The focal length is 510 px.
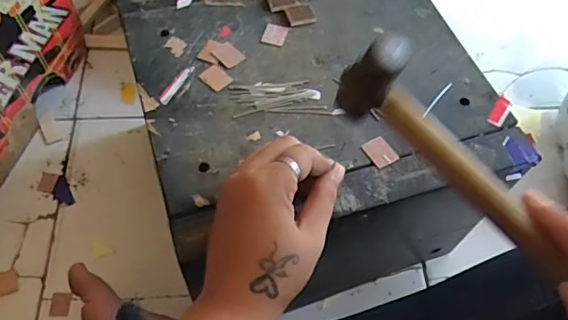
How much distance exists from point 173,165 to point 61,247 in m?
0.260

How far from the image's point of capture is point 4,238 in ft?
1.803

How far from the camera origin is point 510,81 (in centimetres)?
68.9

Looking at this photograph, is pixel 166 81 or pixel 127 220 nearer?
pixel 166 81

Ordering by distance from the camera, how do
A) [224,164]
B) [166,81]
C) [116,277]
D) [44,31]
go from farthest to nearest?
[44,31], [116,277], [166,81], [224,164]

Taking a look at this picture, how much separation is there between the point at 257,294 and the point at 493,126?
236mm

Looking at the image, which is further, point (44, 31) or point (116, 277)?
point (44, 31)

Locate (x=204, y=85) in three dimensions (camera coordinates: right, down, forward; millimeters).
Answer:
(-64, -60, 406)

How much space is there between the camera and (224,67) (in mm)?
416

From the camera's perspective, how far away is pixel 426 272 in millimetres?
552

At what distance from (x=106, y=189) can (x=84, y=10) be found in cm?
28.5

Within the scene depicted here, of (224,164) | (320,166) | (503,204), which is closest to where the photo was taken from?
(503,204)

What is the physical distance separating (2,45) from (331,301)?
439 millimetres

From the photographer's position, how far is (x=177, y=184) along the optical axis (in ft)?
1.166

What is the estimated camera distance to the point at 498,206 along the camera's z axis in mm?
239

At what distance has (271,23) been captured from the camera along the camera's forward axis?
0.445 meters

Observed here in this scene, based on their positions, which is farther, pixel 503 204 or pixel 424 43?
pixel 424 43

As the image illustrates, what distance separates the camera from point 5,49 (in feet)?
1.768

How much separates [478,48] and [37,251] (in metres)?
0.634

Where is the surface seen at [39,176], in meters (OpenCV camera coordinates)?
(-0.285, 0.019, 0.589)

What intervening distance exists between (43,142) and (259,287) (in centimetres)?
44.8

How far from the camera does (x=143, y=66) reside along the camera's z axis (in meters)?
0.414

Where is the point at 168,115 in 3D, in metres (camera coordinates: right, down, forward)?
(-0.089, -0.034, 0.389)
